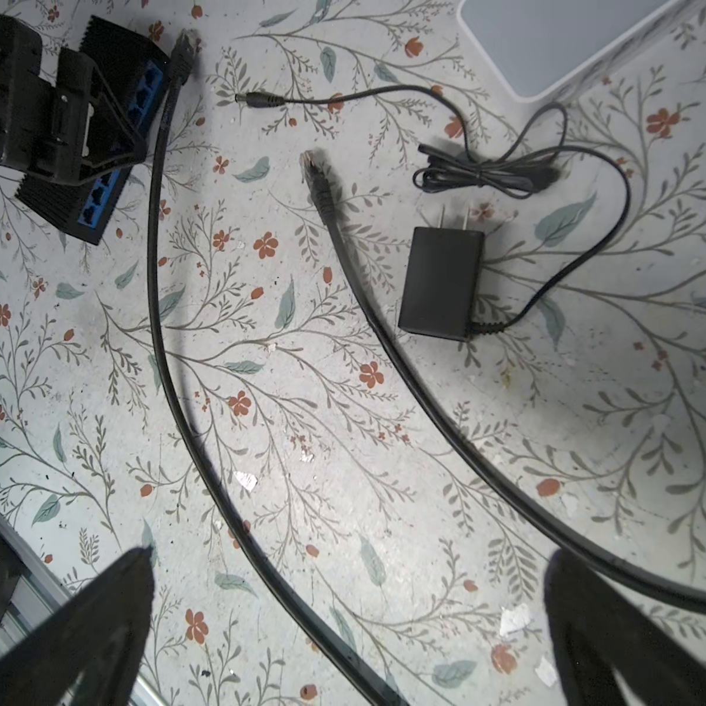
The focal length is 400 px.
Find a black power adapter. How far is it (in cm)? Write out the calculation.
Location: (438, 295)
Edge pixels: (432, 336), (449, 229)
Apparent size = √((449 - 432)² + (336 - 229)²) = 108 px
Actual size ≈ 5.0 cm
Distance = focal length × actual size / apparent size = 400 × 5.0 / 108 = 18.5 cm
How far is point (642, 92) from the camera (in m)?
0.192
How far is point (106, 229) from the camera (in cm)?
30.5
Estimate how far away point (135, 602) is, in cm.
7.7
